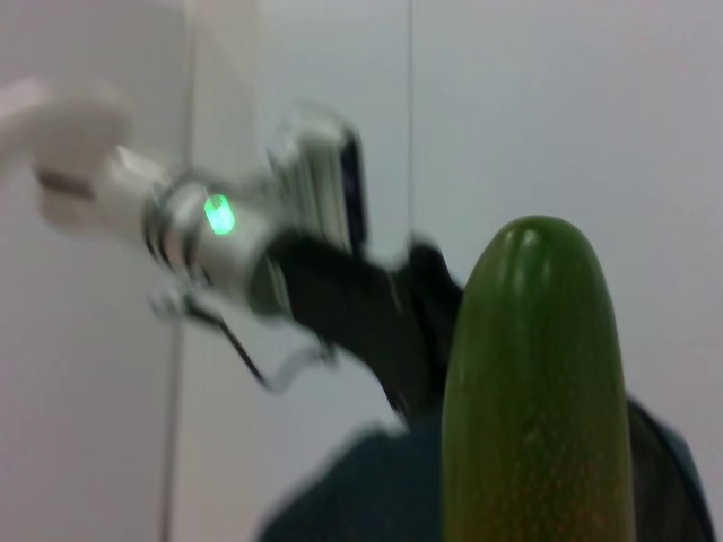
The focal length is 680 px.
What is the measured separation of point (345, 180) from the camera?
38.1 cm

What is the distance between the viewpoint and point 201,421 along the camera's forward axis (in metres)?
1.068

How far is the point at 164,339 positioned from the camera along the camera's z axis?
4.012 feet

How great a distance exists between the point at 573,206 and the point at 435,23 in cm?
25.6

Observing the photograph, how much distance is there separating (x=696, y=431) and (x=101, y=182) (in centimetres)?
38.0

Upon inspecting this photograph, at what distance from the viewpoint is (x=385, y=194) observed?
0.712 m

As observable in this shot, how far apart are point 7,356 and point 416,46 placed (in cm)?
85.1

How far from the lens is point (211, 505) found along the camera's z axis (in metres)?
1.013

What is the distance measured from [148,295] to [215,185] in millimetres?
929

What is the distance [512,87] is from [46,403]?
0.938 metres

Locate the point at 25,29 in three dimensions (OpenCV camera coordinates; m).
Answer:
(-0.585, -0.416, 1.175)

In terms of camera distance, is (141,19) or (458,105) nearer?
(458,105)

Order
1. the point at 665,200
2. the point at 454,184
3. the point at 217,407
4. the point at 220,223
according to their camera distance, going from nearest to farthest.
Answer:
the point at 220,223
the point at 665,200
the point at 454,184
the point at 217,407

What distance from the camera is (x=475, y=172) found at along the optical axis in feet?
1.976

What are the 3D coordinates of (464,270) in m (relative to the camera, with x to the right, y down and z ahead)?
(0.085, -0.003, 0.606)

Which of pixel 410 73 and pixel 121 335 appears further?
pixel 121 335

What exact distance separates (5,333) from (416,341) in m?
1.023

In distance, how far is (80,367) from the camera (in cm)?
116.2

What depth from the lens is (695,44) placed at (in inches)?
17.31

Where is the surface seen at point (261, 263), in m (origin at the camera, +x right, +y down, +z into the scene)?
(-0.052, -0.005, 0.331)

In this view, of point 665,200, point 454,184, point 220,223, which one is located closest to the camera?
point 220,223

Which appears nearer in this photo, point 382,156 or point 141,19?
point 382,156

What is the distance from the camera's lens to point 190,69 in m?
1.225
